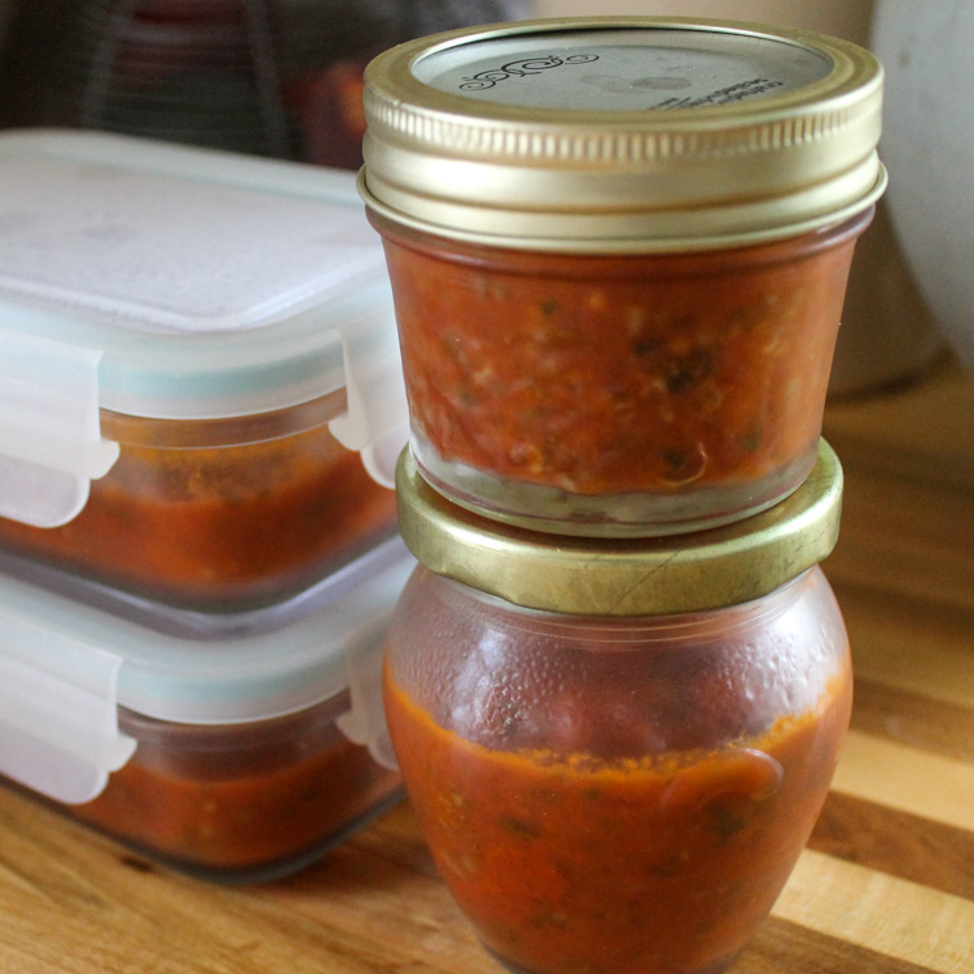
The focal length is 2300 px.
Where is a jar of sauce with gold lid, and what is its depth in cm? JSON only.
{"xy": [620, 730], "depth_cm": 33.2}
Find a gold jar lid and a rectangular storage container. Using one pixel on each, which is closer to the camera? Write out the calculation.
Gold jar lid: pixel (622, 135), depth ≈ 29.6 cm
Rectangular storage container: pixel (80, 356), depth ≈ 36.6 cm
Comparison: 29.6 < 36.6
Closer: gold jar lid
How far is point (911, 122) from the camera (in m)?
0.449
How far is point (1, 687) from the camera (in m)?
0.407
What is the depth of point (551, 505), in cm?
32.4
